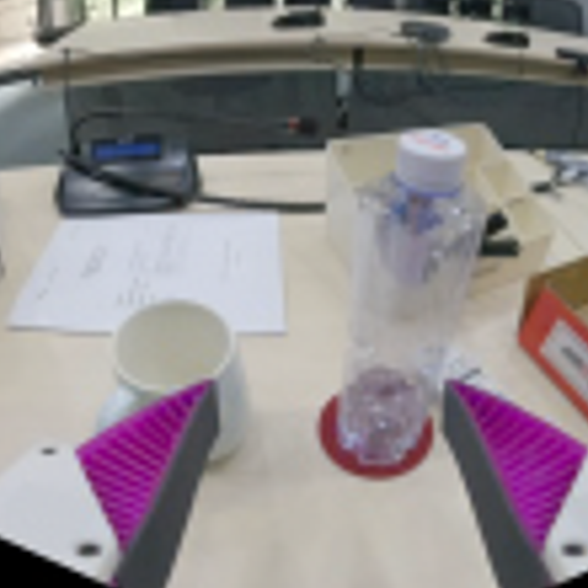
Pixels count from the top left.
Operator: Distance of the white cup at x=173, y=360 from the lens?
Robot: ~13.4 inches
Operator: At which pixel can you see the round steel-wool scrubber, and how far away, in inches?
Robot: I don't see a round steel-wool scrubber.
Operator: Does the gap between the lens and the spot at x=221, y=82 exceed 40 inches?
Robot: yep
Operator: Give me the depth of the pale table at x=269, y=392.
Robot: ~15.1 inches
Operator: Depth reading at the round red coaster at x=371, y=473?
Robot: ~12.8 inches
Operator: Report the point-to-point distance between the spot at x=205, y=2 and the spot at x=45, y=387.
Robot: ~187.3 inches
